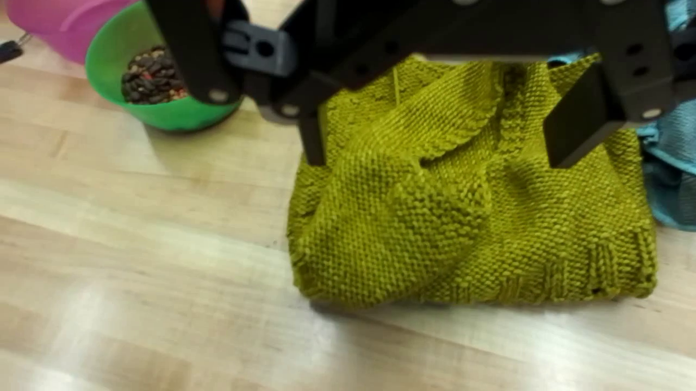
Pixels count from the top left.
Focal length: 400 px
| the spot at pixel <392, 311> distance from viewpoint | 26.3 centimeters |
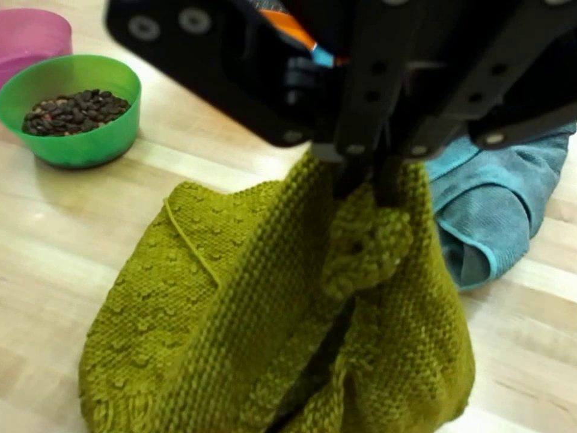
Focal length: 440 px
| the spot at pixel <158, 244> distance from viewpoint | 36.2 centimeters |
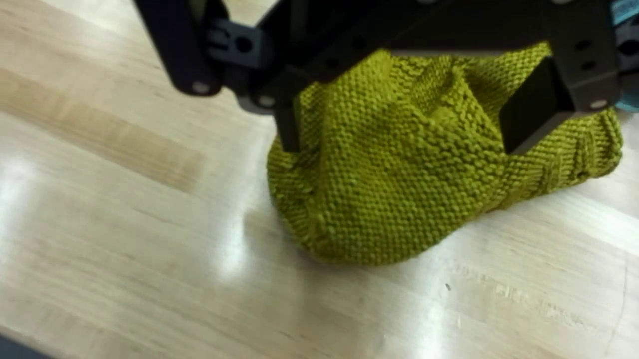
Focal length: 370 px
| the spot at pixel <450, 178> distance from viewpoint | 16.3 centimeters |
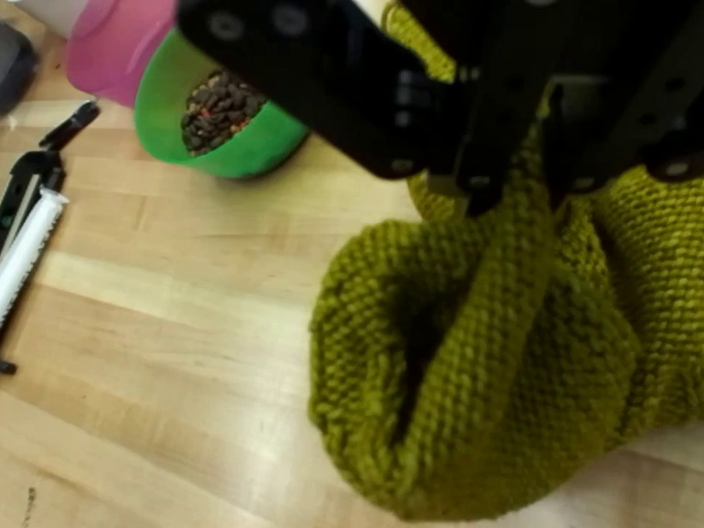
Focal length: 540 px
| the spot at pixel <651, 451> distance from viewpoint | 18.6 centimeters |
